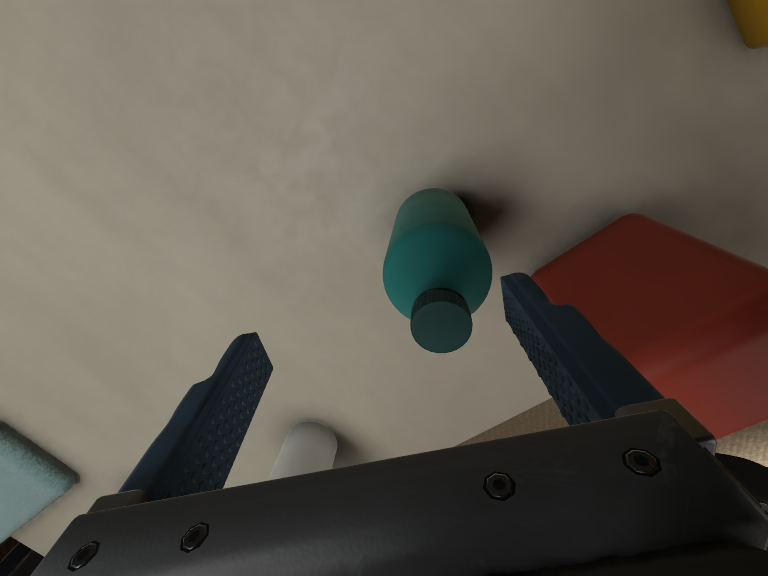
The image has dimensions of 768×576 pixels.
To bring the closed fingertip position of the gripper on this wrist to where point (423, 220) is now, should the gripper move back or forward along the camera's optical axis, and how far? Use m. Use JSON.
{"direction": "forward", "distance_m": 0.112}

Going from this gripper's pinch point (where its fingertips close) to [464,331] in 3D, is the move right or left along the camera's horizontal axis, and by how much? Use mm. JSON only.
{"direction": "right", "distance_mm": 46}

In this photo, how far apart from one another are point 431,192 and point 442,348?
197 millimetres

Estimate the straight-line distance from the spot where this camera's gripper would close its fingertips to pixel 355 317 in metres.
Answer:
0.308

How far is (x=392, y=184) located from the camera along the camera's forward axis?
389 mm

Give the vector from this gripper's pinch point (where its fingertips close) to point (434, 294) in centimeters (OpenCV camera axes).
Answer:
(3.0, -1.2, 5.1)

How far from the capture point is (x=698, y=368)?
0.725 ft

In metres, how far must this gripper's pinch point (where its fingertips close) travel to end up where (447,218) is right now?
0.138

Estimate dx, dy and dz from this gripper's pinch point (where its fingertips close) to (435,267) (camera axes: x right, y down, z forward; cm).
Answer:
(3.4, -2.8, 7.7)

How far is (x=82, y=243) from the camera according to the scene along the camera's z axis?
1.485ft

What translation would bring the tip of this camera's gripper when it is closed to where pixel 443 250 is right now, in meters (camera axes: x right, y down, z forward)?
(0.040, -0.039, 0.084)

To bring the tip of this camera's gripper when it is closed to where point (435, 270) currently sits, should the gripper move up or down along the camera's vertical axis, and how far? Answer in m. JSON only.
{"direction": "up", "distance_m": 0.026}

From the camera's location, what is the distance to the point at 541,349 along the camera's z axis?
0.357 feet

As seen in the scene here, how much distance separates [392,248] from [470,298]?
2.55 inches

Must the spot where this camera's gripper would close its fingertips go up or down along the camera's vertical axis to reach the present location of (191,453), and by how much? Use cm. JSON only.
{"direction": "down", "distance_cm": 3.0}

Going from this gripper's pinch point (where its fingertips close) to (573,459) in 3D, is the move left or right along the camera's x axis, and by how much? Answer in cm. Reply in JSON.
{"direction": "right", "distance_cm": 3.1}

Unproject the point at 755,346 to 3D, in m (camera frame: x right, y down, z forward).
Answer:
(0.212, 0.033, 0.211)

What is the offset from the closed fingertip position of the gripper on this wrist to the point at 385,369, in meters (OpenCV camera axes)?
(0.004, 0.092, 0.334)

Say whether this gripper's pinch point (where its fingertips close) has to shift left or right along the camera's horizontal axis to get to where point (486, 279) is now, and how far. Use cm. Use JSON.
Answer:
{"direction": "right", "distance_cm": 7.1}

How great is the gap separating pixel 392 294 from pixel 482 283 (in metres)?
0.062
